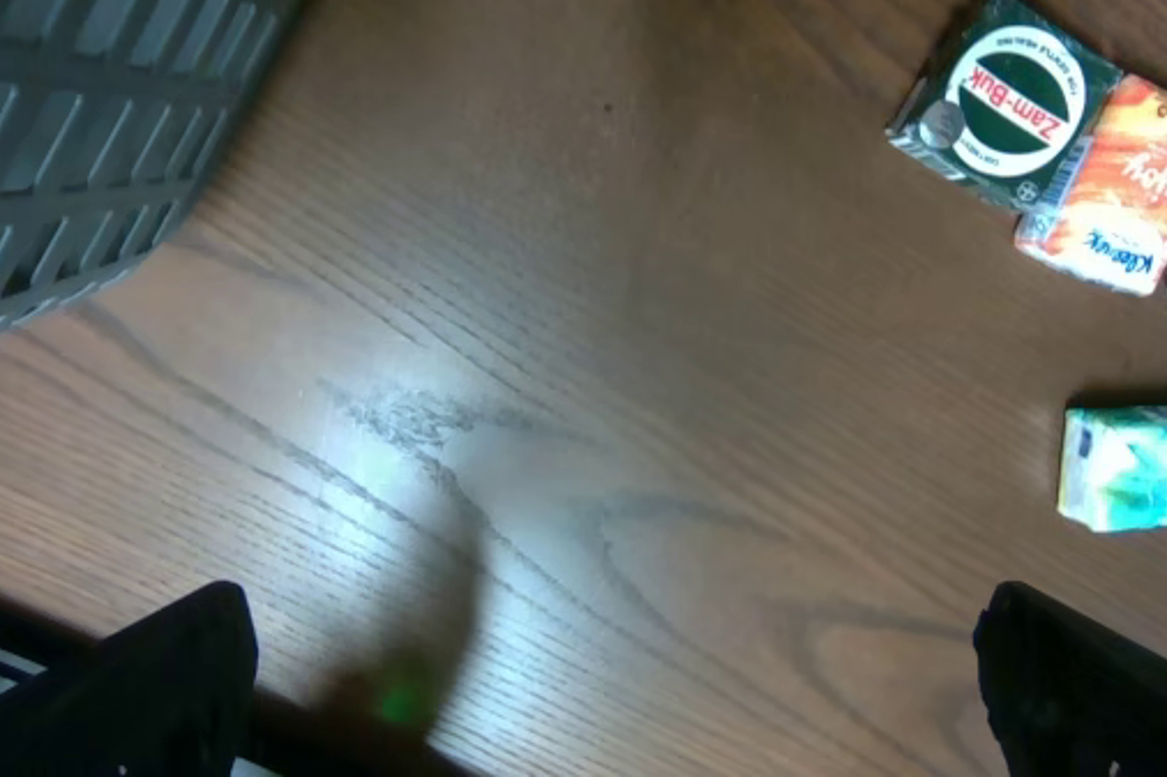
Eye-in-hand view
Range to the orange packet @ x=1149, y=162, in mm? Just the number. 287
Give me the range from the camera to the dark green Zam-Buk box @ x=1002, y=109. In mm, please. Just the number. 288
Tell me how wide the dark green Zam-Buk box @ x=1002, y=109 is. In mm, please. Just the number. 69
